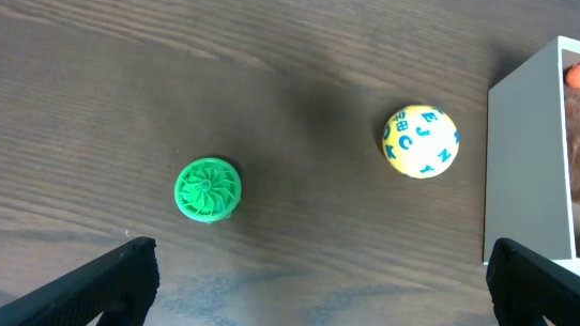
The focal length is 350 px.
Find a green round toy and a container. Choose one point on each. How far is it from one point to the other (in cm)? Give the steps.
Green round toy: pixel (208, 189), depth ≈ 27.6 cm
Container: pixel (524, 171), depth ≈ 29.0 cm
Offset across the image ≈ 26.1 cm
Depth offset = 29.0 − 27.6 = 1.4 cm
Total distance = √(offset across the image² + depth offset²) = √(26.1² + 1.4²) = 26.1 cm
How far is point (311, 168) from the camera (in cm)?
32.3
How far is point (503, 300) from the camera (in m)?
0.092
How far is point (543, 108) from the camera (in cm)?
28.5
